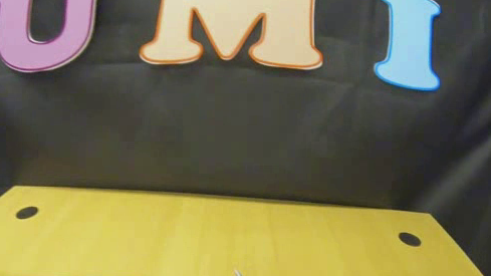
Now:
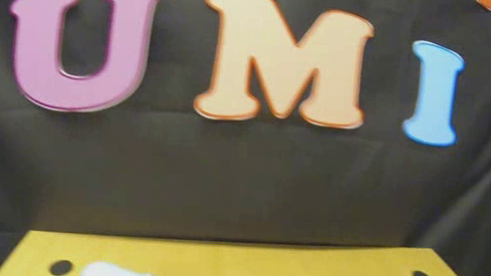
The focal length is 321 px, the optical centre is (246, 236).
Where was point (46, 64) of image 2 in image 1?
[19, 35]
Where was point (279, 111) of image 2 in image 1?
[225, 54]
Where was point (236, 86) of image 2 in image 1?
[179, 34]
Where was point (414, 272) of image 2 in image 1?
[401, 233]
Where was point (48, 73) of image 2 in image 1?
[20, 42]
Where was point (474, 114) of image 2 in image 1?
[461, 62]
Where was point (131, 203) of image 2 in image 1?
[96, 154]
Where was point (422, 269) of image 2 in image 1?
[411, 231]
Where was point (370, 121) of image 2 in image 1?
[331, 63]
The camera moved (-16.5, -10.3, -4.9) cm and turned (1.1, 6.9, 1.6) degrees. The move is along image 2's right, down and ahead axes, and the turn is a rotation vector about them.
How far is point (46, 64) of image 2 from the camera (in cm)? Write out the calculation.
Match in image 1: (19, 35)
Lens distortion: too large to triangulate
Depth: about 41.1 cm
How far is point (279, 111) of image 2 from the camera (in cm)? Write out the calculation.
Match in image 1: (225, 54)
Lens distortion: too large to triangulate
Depth: about 54.7 cm
